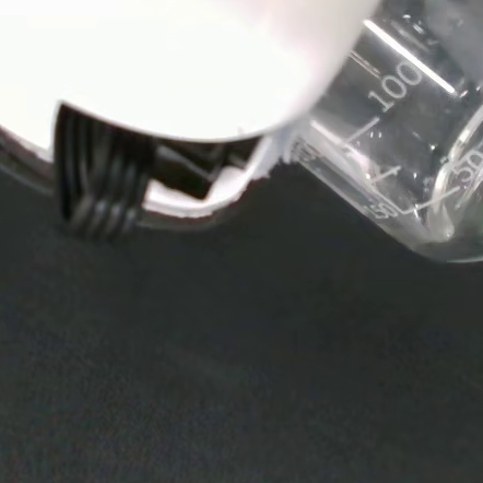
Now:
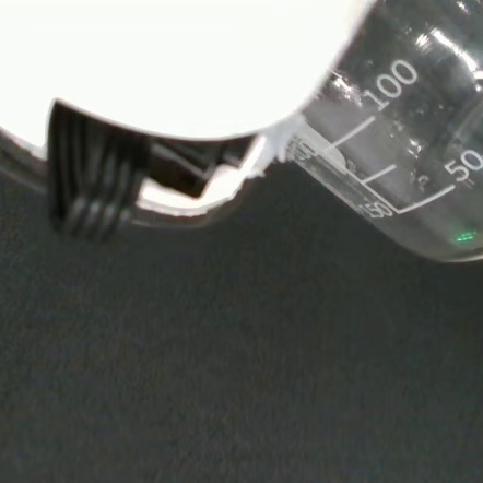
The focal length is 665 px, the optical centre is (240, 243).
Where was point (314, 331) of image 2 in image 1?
[429, 460]
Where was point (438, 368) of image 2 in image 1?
out of view
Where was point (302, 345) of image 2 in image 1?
[413, 477]
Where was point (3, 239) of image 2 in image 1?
[69, 329]
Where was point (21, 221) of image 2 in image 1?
[87, 311]
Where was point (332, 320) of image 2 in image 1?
[454, 447]
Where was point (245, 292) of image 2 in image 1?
[334, 402]
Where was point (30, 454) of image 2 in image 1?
out of view
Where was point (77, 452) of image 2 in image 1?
out of view
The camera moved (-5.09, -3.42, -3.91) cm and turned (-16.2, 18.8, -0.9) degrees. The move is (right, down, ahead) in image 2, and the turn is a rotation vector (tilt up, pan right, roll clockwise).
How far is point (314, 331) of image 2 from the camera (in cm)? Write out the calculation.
In image 1: (429, 460)
Lens distortion: small
With the camera's turn undone = (429, 460) rotated by (16.2, -18.8, 0.9) degrees = (199, 260)
Shift in x = 199 - 314 = -115 px
Pixels from centre = 199 - 240 = -41 px
Depth = (focal length · move right - pixels from centre · move ahead) / shift = (665 · (-5.09) - (-41) · (-3.91)) / (-115) = (-3384.85 - 160.31) / (-115) = -3545.16 / (-115) = 30.8 cm
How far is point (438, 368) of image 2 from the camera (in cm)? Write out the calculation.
In image 1: out of view, so can't triangulate
Depth ≈ 33.4 cm
